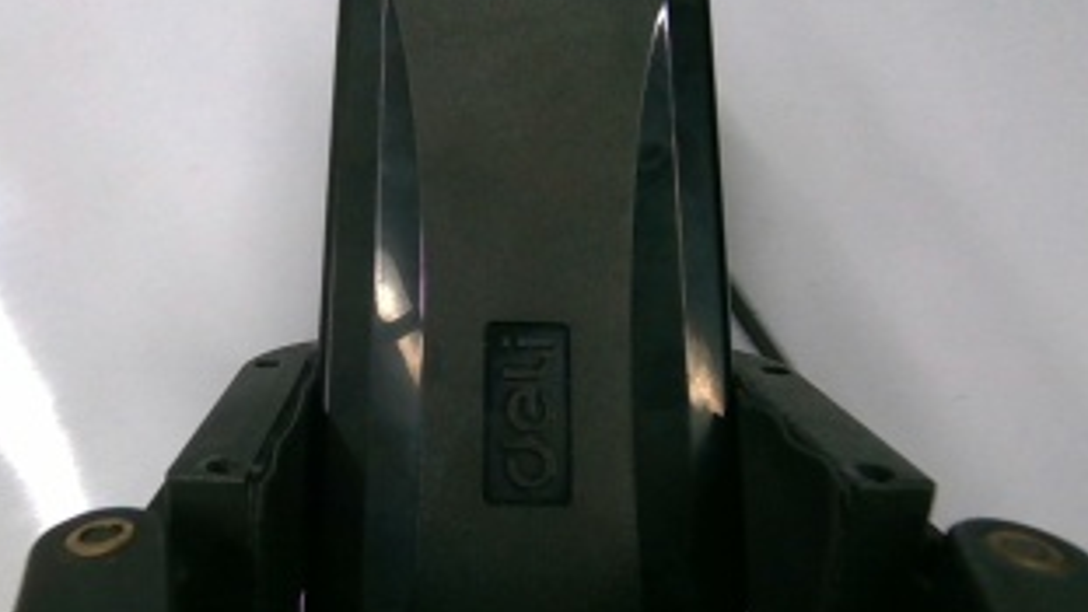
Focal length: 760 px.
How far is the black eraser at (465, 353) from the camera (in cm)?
7.9
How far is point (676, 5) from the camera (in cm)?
8.7
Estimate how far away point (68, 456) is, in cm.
11.4
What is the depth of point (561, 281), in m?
0.080
